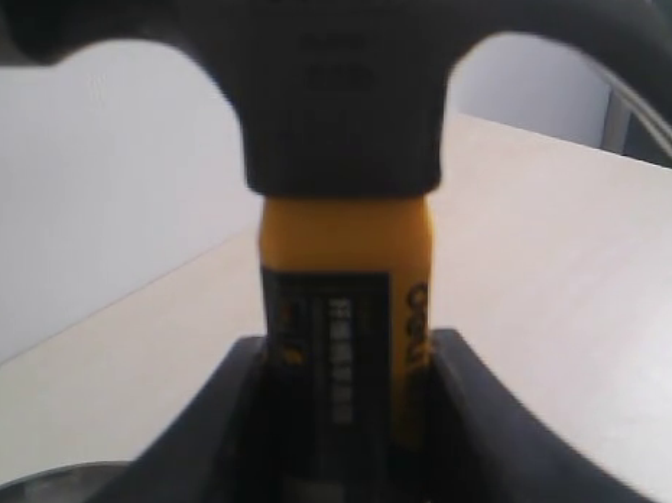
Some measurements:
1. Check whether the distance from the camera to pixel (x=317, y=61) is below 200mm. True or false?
True.
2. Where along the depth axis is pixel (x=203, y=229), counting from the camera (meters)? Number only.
0.669
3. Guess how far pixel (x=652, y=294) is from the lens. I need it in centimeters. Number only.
60.6
